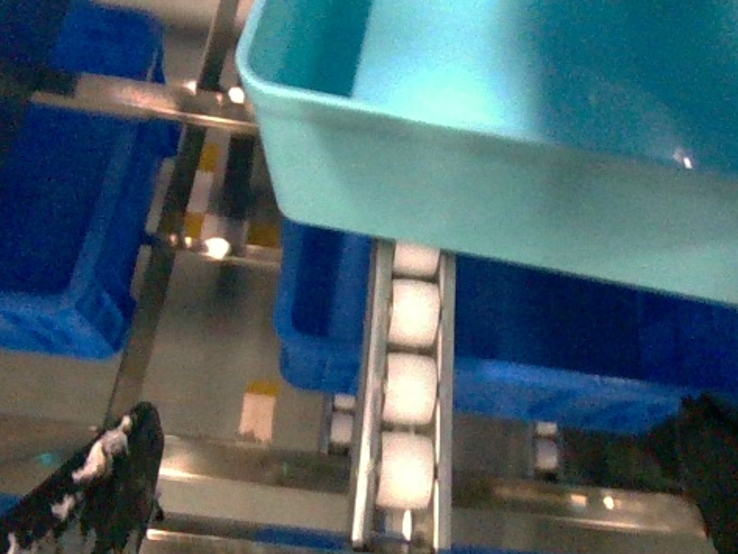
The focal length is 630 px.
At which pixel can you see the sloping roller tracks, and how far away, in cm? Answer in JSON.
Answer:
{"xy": [408, 417], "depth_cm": 26.9}

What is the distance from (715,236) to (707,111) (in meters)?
0.161

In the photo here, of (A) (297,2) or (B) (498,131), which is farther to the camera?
(A) (297,2)

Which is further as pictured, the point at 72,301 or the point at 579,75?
the point at 72,301

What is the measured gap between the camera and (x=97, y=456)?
0.266ft

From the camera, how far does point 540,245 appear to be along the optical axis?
26.3cm

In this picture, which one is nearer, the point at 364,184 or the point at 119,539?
the point at 119,539

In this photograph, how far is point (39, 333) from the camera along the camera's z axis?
561 millimetres

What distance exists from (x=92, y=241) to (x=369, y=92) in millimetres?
299

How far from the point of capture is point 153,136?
0.618 meters

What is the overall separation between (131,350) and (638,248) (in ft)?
1.712

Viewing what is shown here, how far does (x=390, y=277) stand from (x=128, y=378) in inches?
16.87

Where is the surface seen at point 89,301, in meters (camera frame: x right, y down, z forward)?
(-0.235, 0.021, 0.524)

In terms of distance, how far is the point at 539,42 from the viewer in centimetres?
35.9

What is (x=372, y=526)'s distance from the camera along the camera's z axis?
0.827ft

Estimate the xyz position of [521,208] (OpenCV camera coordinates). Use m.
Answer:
(0.057, -0.026, 0.235)

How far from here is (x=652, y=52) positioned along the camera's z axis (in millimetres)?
368

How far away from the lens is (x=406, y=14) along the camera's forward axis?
355 mm
